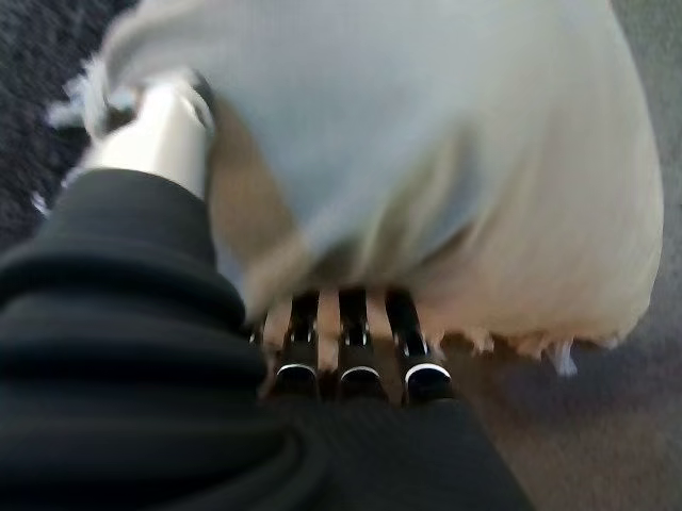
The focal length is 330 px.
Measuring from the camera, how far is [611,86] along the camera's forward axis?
0.524 feet

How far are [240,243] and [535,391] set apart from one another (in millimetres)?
341

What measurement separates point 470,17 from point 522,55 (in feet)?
0.09

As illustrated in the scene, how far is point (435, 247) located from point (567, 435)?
299mm

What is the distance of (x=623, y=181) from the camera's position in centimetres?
18.2

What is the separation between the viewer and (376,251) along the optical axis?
117mm

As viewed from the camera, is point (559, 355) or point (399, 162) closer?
point (399, 162)

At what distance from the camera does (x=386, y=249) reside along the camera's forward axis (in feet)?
0.39

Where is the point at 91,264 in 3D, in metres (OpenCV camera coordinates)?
(-0.031, 0.004, 0.046)

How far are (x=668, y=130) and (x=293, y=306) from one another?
1.228 ft

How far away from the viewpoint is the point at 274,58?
0.321 ft

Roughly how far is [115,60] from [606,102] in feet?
0.67

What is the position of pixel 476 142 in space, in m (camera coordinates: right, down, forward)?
(0.052, -0.031, 0.111)

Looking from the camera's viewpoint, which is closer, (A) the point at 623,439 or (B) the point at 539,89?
(B) the point at 539,89

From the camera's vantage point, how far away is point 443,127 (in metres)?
0.10

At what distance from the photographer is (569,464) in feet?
0.96

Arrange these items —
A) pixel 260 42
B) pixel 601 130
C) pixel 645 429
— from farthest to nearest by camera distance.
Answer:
1. pixel 645 429
2. pixel 601 130
3. pixel 260 42

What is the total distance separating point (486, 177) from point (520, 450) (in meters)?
0.32

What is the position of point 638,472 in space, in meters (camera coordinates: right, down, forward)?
(0.256, 0.191, 0.268)

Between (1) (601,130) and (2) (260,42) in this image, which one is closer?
(2) (260,42)

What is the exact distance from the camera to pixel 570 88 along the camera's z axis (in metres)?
0.14

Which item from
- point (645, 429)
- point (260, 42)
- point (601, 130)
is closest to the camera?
point (260, 42)

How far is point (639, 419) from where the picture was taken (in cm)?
27.4
